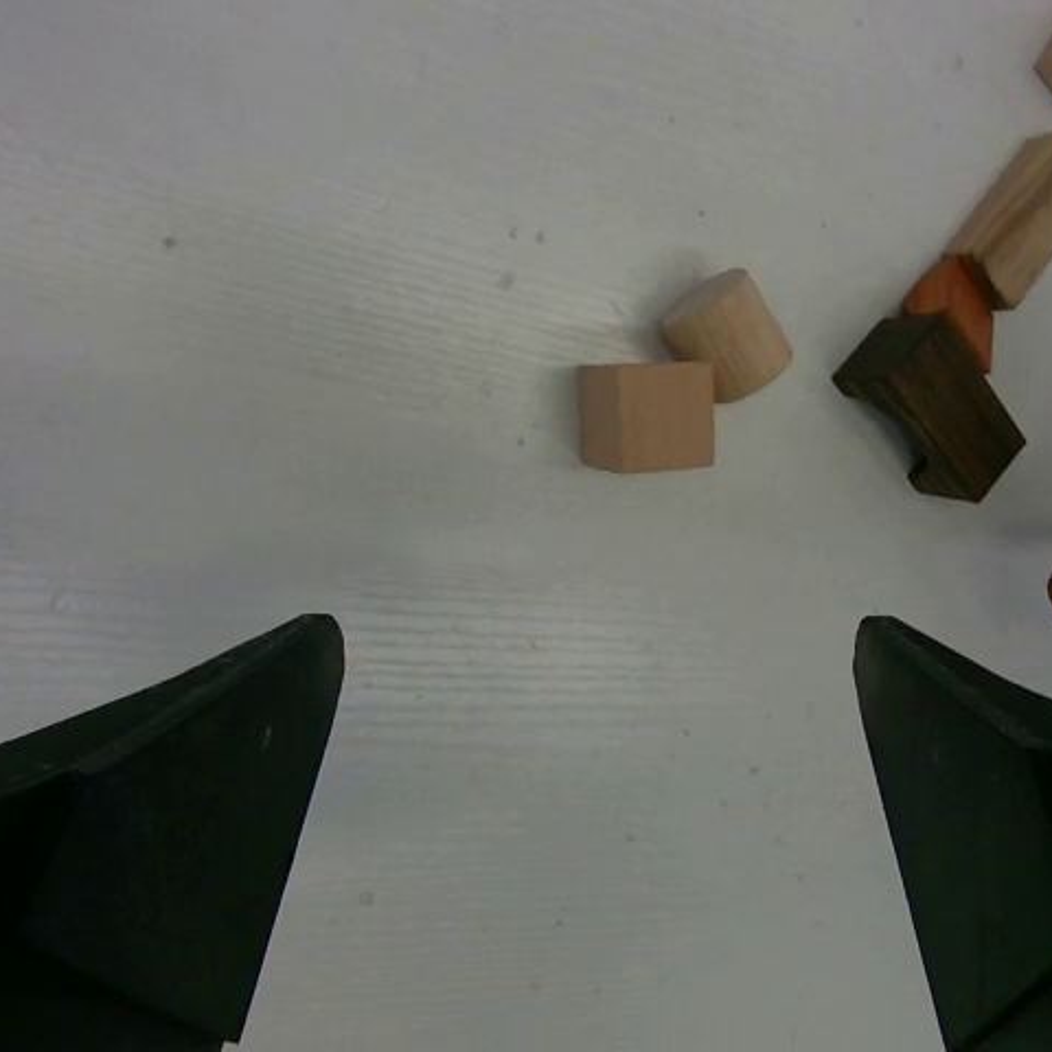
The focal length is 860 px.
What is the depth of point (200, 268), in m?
0.211
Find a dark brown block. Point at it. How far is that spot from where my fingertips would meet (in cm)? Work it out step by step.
Where the fingertips would meet: at (589, 674), depth ~ 14.8 cm
Dark brown block: at (912, 367), depth ~ 26.7 cm
Ahead = object depth - fingertip depth = 26.7 - 14.8 = 11.9 cm
Right of the fingertips ~ 9.5 cm
Down from the fingertips ~ -7.6 cm
Total distance = sqrt(ahead**2 + right**2 + down**2) = sqrt(11.9**2 + 9.5**2 + (-7.6)**2) = 17.0 cm
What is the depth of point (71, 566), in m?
0.211
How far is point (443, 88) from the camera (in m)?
0.227
